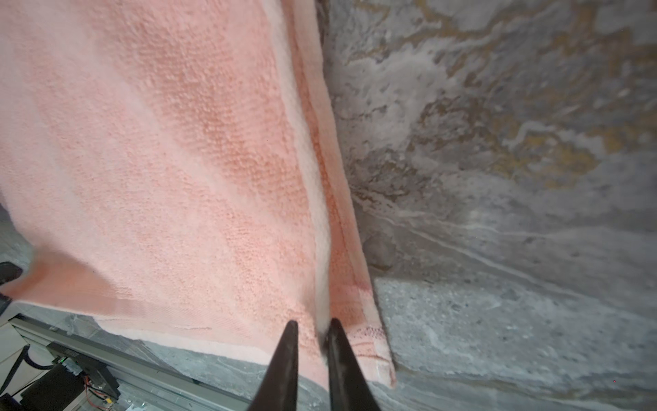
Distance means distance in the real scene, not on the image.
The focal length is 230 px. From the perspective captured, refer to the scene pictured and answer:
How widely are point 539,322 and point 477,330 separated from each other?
21 millimetres

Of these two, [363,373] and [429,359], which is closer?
[363,373]

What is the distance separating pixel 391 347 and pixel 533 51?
0.127m

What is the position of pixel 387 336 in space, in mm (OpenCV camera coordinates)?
(39, 66, 120)

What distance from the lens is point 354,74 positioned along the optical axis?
0.078 metres

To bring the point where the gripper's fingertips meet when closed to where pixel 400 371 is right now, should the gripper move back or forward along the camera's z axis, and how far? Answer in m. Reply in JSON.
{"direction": "forward", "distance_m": 0.032}

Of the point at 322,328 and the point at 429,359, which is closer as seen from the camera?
the point at 322,328

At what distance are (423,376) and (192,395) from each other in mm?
283

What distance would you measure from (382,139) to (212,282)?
11.3 cm

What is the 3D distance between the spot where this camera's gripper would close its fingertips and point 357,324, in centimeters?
3.5

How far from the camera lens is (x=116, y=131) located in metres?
0.101

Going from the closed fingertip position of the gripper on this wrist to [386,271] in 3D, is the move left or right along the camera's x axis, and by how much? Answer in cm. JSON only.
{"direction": "right", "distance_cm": 3.4}

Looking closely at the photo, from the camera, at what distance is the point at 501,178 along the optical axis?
75 millimetres

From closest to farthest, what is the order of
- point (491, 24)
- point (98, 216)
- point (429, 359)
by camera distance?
point (491, 24) → point (429, 359) → point (98, 216)

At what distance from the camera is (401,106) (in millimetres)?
77

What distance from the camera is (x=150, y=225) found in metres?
0.124

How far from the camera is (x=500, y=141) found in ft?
0.233

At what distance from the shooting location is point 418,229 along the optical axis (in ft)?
0.300

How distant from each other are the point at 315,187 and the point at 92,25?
0.314 ft

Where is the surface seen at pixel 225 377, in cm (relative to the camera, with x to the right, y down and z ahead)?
(-8.1, 15.1, 21.1)

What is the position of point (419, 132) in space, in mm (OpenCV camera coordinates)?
(36, -22, 78)

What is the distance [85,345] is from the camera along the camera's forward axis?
36.8 cm

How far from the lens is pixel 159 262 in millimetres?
138

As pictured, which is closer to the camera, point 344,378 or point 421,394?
point 344,378

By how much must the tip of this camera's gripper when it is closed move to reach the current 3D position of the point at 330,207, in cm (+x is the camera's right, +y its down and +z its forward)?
(0.8, -4.8, 0.1)

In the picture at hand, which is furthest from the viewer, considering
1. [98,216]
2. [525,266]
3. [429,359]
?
[98,216]

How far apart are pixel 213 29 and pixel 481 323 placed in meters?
0.146
